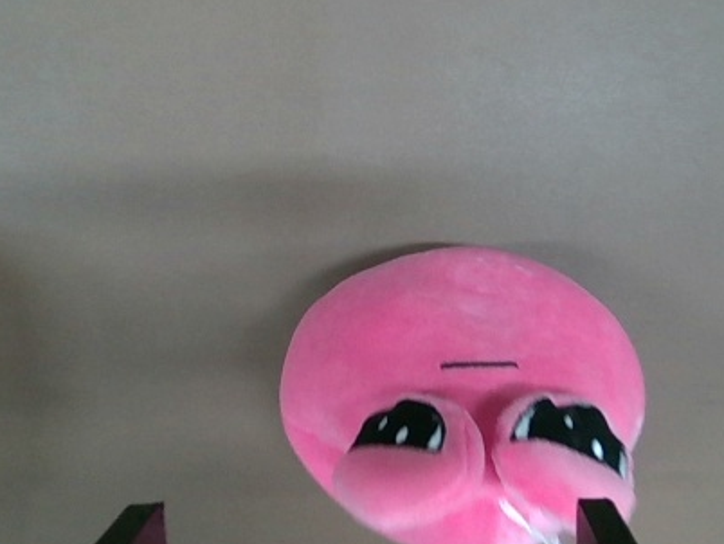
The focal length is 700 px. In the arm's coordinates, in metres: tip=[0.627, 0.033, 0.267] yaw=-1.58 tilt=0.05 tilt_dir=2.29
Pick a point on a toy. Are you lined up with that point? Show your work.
Toy: at (458, 408)
Going straight down, the gripper lands at: (406, 330)
Offset right in the image ≈ 0.024 m
Offset up in the image ≈ -0.023 m
Image right, in the arm's axes = (cos(yaw), sin(yaw)) = (cos(-1.58), sin(-1.58)) = (-0.009, -1.000)
Image up, in the arm's axes = (-sin(yaw), cos(yaw)) = (1.000, -0.009)
Move = offset right × image right + offset up × image up = 0.024 × (-0.009, -1.000) + (-0.023) × (1.000, -0.009) = (-0.023, -0.024) m
New position = tip + move = (0.627, 0.033) + (-0.023, -0.024) = (0.604, 0.009) m
Distance to move = √((-0.023)² + (-0.024)²) = 0.033 m
Lined up (within 0.02 m)? 0.033 ≥ 0.02, so no
